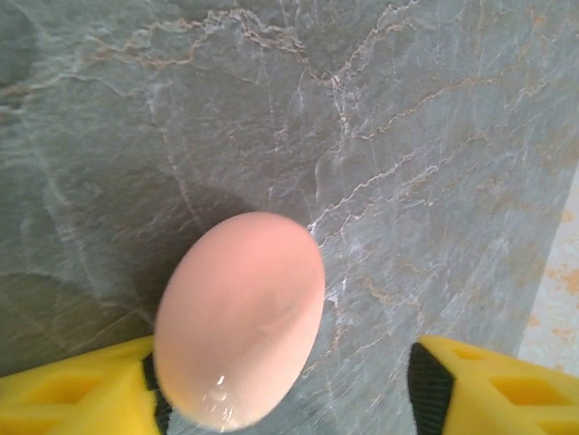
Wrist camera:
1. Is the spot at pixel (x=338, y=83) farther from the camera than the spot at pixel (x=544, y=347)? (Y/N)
N
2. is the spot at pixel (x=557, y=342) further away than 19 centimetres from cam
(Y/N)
Y
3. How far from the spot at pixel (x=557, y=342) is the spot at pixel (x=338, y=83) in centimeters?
50.1 centimetres
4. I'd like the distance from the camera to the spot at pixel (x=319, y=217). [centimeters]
11.7 centimetres
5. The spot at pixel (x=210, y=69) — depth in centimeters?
7.9 centimetres
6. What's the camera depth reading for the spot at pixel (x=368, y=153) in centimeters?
12.5 centimetres
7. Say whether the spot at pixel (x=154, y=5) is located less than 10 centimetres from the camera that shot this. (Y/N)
Y
